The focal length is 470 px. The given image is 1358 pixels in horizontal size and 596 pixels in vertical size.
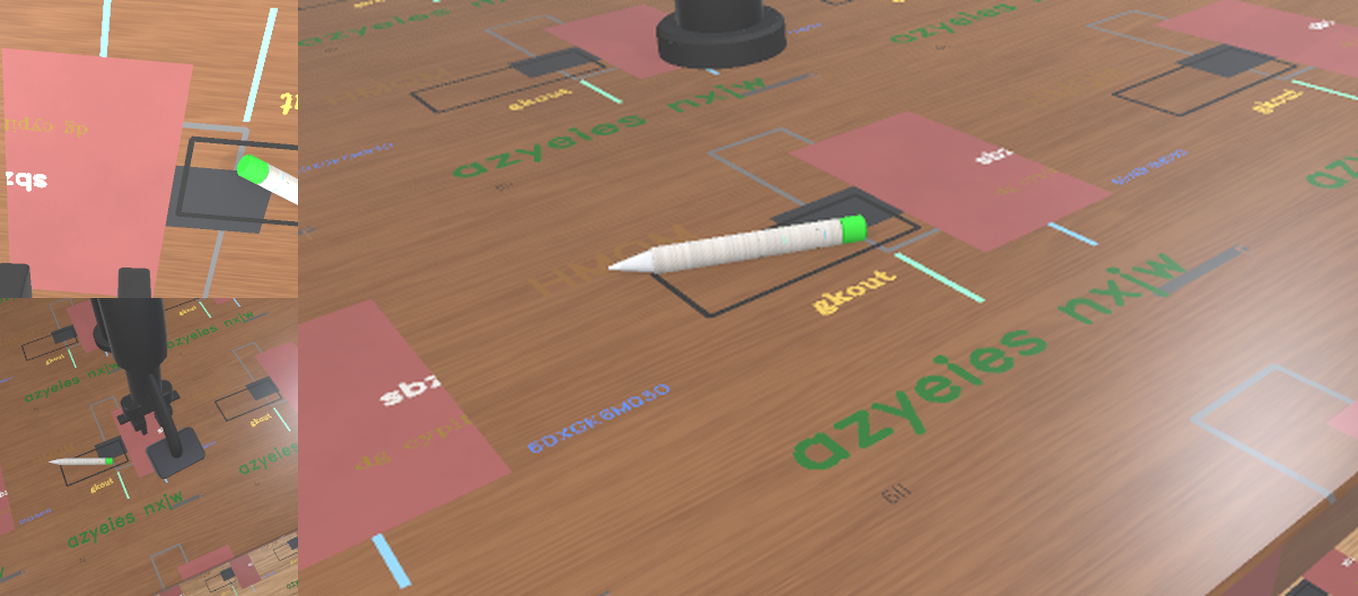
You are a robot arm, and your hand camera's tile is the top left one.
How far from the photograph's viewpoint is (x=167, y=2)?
20.6cm

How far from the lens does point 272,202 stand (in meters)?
0.26

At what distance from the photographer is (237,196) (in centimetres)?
26.0

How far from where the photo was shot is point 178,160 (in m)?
0.25

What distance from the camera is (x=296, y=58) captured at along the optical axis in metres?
0.22

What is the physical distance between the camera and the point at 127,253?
27.7cm

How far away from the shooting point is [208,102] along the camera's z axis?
0.23 m
